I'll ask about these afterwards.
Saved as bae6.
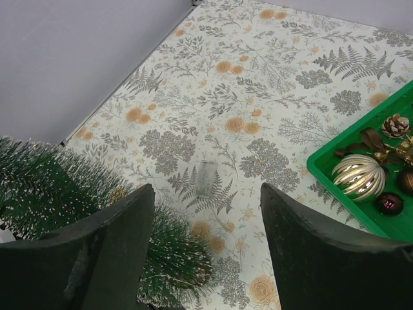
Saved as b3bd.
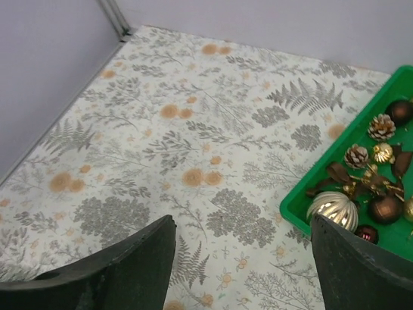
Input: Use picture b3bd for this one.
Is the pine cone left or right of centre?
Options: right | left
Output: right
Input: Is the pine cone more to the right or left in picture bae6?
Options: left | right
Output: right
